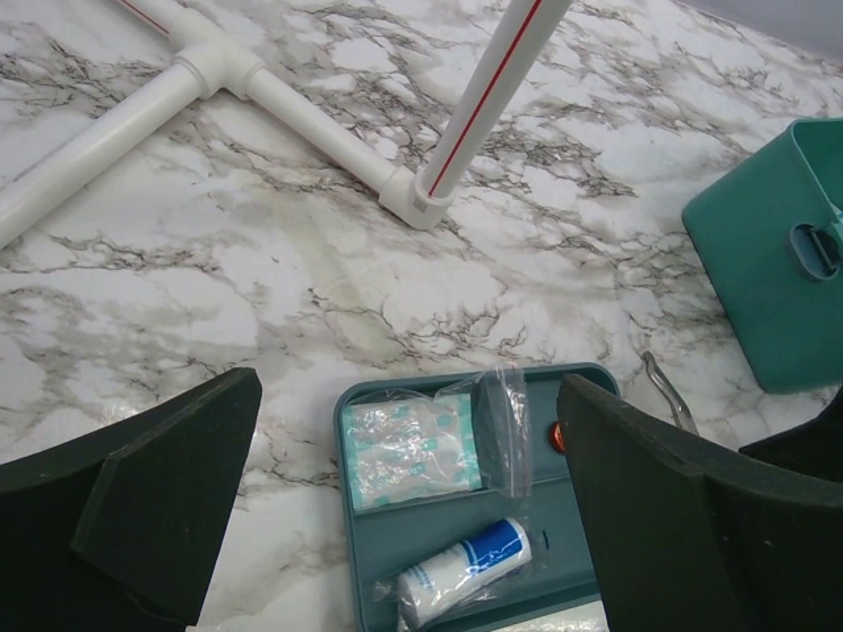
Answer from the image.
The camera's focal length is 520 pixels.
how far is the hand from the teal tray seen at column 397, row 536 at the finger tips
(a) 21.2 centimetres
(b) 9.8 centimetres
(c) 45.6 centimetres
(d) 4.6 centimetres
(a) 21.2 centimetres
What depth would a depth sensor at the camera report for the bagged bandage roll seen at column 440, row 582?
(a) 53.8 centimetres
(b) 29.9 centimetres
(b) 29.9 centimetres
Check whether the bagged bandage roll seen at column 440, row 582 lies right of the TCP.
(a) Yes
(b) No
(a) Yes
